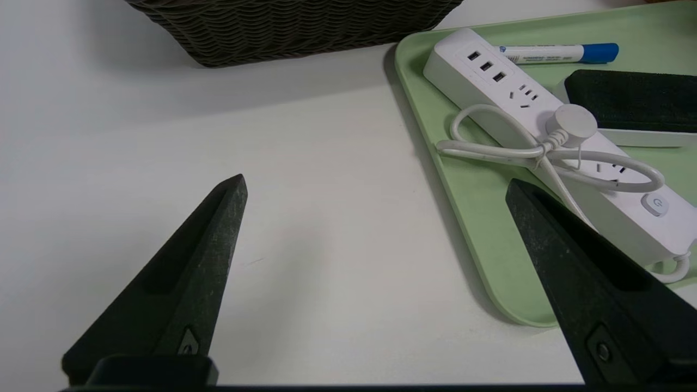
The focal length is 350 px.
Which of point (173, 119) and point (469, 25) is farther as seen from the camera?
point (469, 25)

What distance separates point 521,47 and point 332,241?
0.25 m

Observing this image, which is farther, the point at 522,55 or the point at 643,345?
the point at 522,55

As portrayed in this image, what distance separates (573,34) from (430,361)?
0.35 m

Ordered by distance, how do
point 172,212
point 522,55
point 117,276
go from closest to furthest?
point 117,276
point 172,212
point 522,55

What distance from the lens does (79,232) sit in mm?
235

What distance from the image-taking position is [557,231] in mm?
93

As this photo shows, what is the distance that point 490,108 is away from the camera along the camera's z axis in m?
0.27

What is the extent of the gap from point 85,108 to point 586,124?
1.251ft

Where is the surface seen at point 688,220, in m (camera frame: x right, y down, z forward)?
(0.238, 0.015, 0.243)

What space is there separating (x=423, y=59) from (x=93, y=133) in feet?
0.93

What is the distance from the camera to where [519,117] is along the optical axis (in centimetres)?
26.7

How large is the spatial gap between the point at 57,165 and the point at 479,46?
34.2 cm

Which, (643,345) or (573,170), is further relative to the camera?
(573,170)

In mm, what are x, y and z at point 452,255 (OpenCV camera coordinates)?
(75, 41, 252)

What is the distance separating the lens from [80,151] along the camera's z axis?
259 millimetres

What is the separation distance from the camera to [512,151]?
0.803 feet

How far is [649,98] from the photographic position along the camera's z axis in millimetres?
285

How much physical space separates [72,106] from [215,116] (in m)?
0.11

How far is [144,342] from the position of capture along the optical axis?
0.06m

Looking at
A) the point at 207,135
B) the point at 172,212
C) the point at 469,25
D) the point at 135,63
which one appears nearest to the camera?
the point at 172,212

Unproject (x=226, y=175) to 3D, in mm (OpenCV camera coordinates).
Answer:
(-91, -17, 262)

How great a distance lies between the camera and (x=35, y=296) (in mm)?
216
